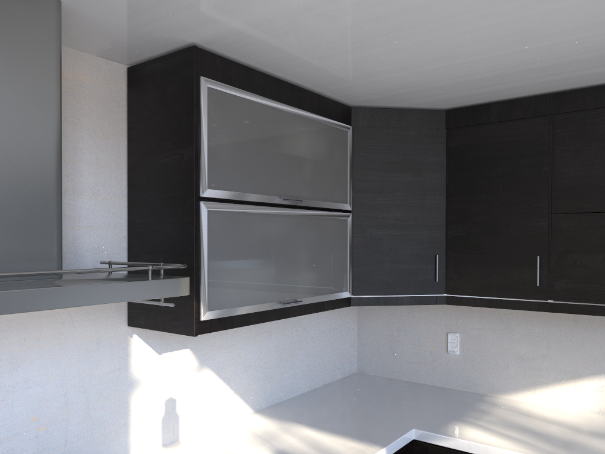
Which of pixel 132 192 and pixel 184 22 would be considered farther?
pixel 132 192

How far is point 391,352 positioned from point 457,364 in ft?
1.26

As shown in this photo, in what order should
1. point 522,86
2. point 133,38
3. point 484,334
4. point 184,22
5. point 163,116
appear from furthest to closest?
point 484,334, point 522,86, point 163,116, point 133,38, point 184,22

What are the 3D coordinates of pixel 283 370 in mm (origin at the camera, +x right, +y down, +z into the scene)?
(-90, 657, 2546)

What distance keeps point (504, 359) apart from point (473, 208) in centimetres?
80

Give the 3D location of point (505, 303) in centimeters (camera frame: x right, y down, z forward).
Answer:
(88, 30, 228)

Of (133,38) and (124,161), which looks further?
(124,161)

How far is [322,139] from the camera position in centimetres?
219

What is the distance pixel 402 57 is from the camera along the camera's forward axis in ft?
5.81

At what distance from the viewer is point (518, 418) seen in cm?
229

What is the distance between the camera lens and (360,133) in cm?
238

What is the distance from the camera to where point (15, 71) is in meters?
1.26

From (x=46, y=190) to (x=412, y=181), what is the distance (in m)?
1.60

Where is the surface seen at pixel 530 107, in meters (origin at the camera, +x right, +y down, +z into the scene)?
(0.97, -0.54, 2.22)

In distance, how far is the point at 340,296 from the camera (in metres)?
2.29

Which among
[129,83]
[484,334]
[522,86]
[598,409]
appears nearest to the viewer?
[129,83]

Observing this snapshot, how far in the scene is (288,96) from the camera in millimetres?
2018

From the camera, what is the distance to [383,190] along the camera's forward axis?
7.87 feet

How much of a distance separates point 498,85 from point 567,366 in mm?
1326

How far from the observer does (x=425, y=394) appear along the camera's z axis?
8.68 ft

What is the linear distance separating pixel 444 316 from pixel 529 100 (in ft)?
3.82

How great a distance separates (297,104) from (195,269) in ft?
2.67

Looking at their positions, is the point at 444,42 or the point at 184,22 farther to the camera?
the point at 444,42
